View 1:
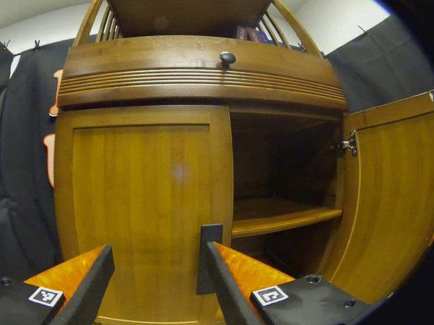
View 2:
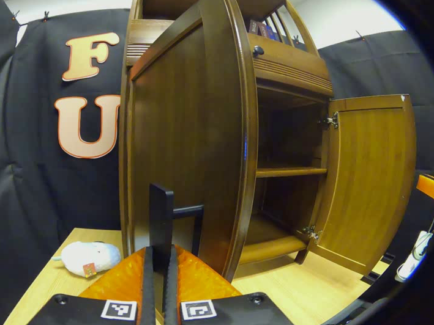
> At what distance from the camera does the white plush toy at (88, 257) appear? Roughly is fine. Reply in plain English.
I'd say 40 cm.
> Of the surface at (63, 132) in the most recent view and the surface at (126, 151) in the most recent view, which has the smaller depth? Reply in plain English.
The surface at (126, 151) in the most recent view is in front.
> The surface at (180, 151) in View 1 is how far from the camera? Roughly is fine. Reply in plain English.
That's 28 cm.
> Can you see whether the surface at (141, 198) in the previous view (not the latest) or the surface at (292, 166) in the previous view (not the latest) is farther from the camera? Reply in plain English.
The surface at (292, 166) in the previous view (not the latest), by depth.
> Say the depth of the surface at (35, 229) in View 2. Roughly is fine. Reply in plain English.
It's roughly 60 cm from the lens.
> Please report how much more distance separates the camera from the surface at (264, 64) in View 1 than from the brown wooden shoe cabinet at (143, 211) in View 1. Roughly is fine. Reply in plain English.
6 cm, approximately.
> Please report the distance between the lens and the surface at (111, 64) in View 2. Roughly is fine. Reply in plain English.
Maybe 68 cm.
